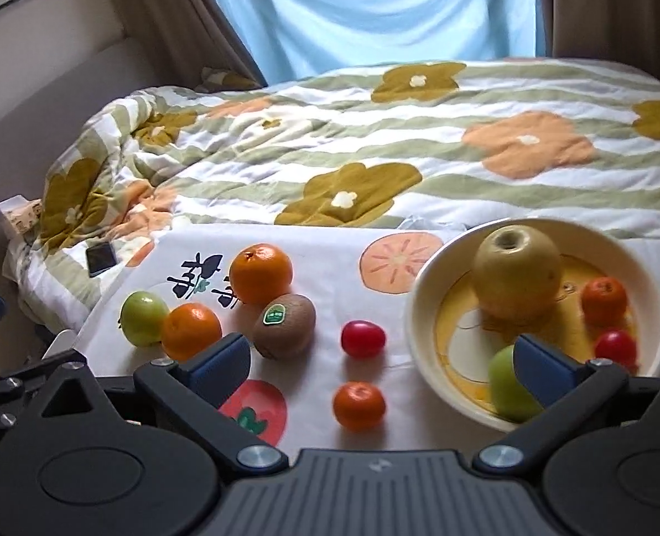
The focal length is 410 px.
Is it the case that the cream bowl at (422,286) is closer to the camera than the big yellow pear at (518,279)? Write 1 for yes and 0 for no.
0
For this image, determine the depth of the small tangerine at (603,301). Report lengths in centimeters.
25.4
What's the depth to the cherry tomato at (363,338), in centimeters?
31.4
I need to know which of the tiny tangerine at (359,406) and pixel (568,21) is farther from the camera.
pixel (568,21)
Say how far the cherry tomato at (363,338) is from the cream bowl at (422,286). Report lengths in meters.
0.061
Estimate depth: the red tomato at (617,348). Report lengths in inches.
8.8
